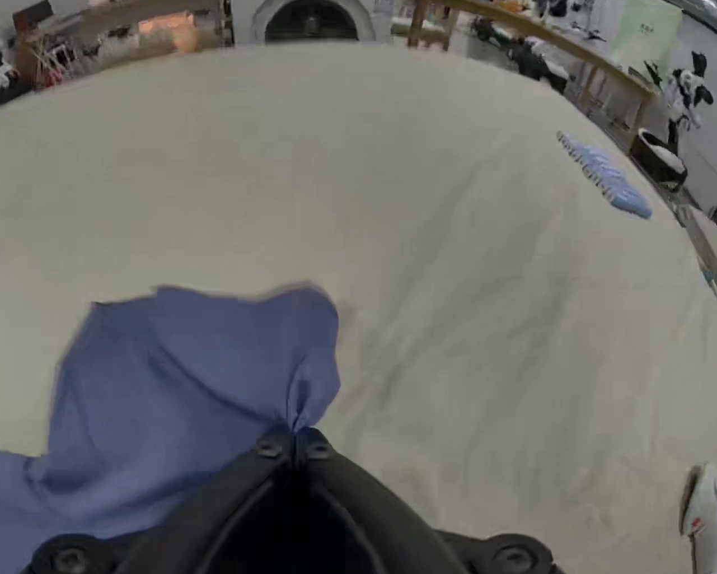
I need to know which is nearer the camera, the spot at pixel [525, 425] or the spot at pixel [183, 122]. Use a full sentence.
Looking at the spot at pixel [525, 425] and the spot at pixel [183, 122], the camera sits closer to the spot at pixel [525, 425].
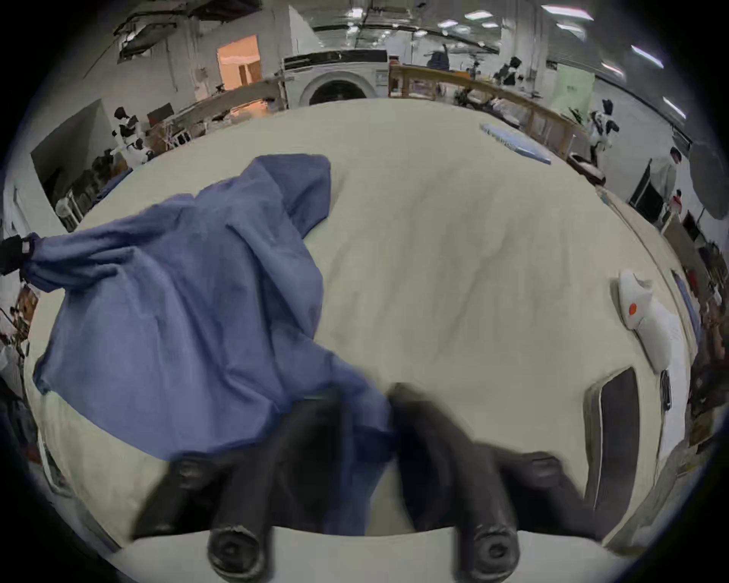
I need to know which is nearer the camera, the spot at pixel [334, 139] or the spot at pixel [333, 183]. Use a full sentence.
Looking at the spot at pixel [334, 139] and the spot at pixel [333, 183], the camera sits closer to the spot at pixel [333, 183].
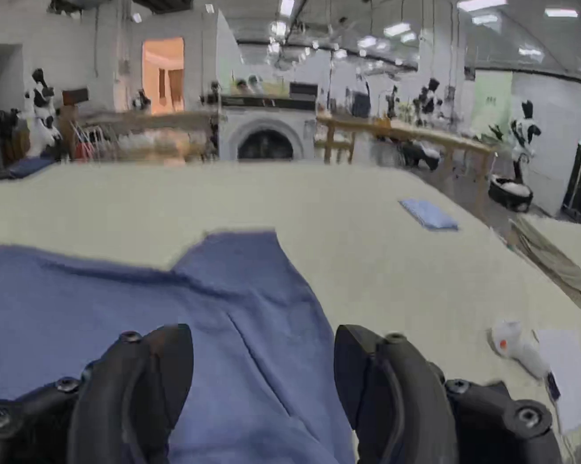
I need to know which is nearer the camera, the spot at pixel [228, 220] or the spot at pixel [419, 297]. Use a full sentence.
Looking at the spot at pixel [228, 220] and the spot at pixel [419, 297], the camera sits closer to the spot at pixel [419, 297].
